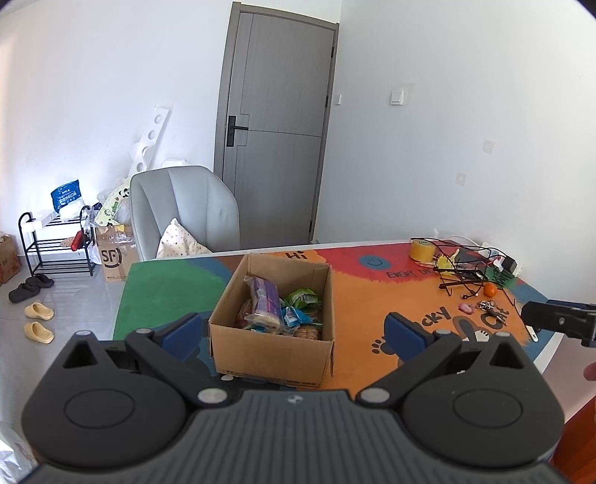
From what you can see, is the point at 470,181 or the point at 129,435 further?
the point at 470,181

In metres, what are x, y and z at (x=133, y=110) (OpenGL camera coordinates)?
(-1.112, 0.964, -1.518)

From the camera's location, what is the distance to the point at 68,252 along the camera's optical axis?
1624mm

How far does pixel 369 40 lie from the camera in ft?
4.66

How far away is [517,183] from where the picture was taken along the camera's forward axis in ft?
2.49

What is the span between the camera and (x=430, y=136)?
115.1 cm

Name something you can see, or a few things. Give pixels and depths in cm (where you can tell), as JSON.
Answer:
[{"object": "purple-and-clear packet", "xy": [265, 303]}, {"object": "yellow tape roll", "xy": [421, 250], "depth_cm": 78.2}, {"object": "green packet", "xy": [303, 298], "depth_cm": 46.7}, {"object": "shoe rack", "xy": [56, 242], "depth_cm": 155.3}, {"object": "grey chair", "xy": [186, 208], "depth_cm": 102.3}, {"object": "open cardboard box", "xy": [271, 346], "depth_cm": 31.7}]

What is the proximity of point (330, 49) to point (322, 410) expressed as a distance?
7.937ft

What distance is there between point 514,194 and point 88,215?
226.1 centimetres

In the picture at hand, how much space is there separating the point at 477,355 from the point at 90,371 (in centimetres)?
12.3

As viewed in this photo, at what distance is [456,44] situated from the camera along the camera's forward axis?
0.85 m

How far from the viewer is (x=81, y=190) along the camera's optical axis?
5.185ft

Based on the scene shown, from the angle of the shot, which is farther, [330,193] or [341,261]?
[330,193]

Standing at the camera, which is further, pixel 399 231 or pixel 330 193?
pixel 330 193

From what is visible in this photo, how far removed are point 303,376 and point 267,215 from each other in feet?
6.52

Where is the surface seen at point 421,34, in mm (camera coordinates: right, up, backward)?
(679, 1137, -1023)

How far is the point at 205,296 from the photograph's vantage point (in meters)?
0.53

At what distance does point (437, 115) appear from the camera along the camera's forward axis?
1079 mm
